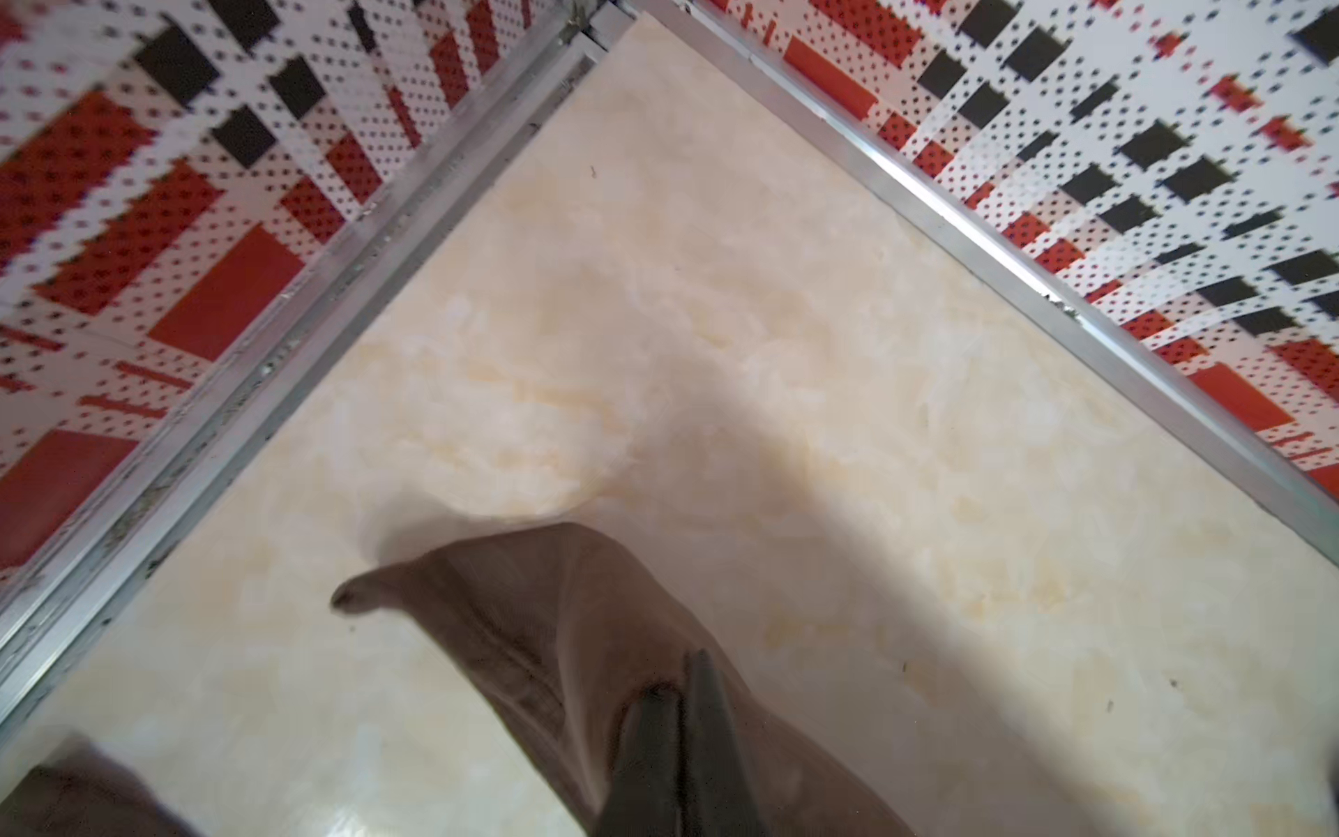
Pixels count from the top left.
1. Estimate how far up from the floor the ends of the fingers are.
The drop is 13.8 cm.
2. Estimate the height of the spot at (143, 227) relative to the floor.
It's 3.0 cm up.
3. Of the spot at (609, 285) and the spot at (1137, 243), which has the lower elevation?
The spot at (609, 285) is lower.
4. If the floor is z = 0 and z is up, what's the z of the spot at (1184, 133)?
Its height is 7.7 cm.
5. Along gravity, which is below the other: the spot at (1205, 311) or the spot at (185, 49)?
It's the spot at (1205, 311).
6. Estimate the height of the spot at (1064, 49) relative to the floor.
It's 7.3 cm up.
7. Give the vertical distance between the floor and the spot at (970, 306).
Its height is 0.0 cm.
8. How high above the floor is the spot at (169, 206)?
It's 2.9 cm up.
